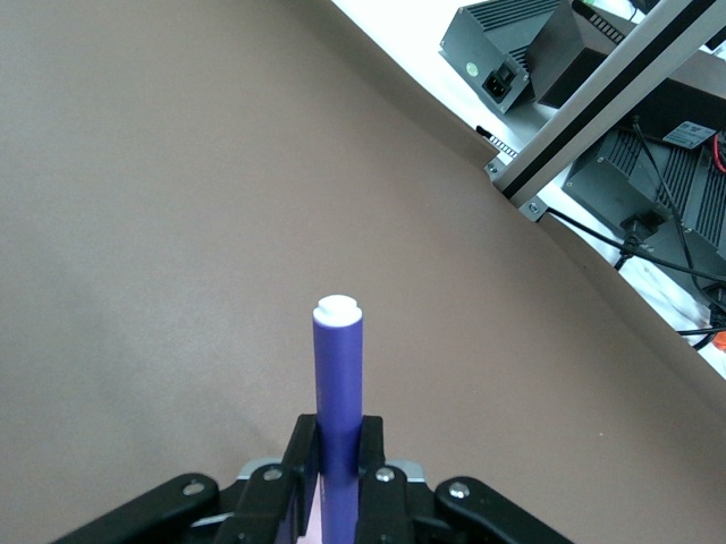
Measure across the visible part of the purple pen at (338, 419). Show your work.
True span ≈ 1.5 cm
Edges: (317, 419), (362, 419)
Span in pixels = 362 − 317 = 45 px
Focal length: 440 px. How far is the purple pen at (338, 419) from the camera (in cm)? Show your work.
Depth = focal length × true span / span in pixels = 440 × 1.5 / 45 = 14.7 cm
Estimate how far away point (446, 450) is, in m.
0.306
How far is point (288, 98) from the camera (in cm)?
39.8
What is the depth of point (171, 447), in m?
0.255
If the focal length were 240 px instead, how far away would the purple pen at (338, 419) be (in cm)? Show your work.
Depth = focal length × true span / span in pixels = 240 × 1.5 / 45 = 8.0 cm
